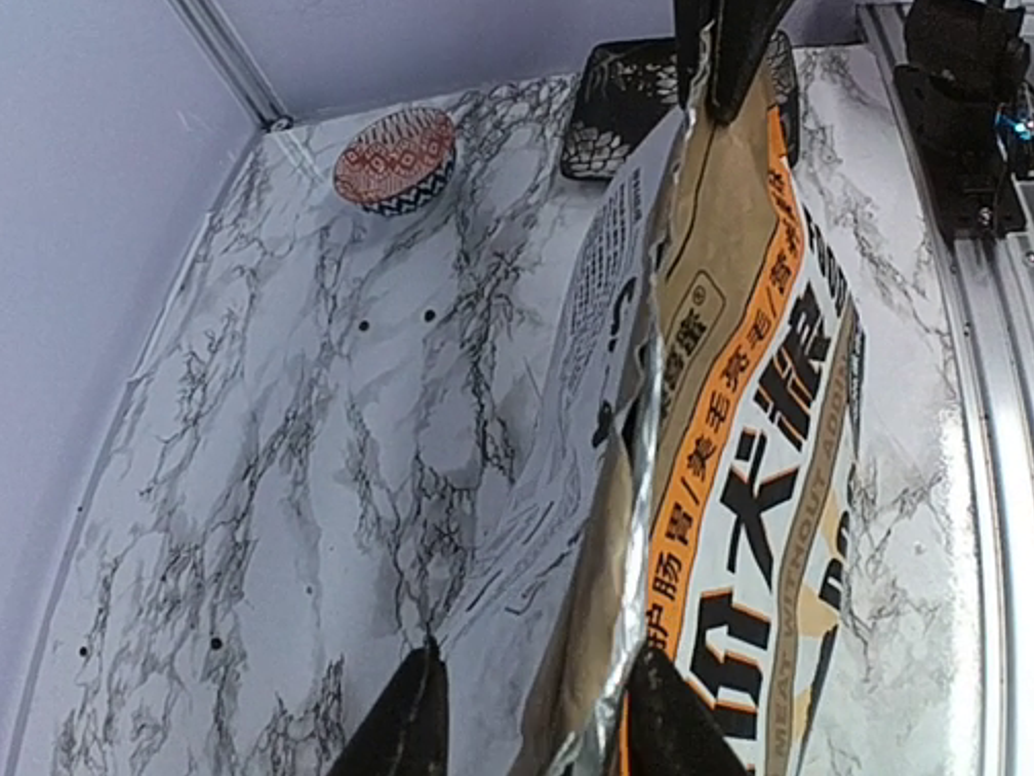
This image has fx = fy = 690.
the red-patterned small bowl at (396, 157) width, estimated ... 12cm
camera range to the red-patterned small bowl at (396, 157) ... 63cm
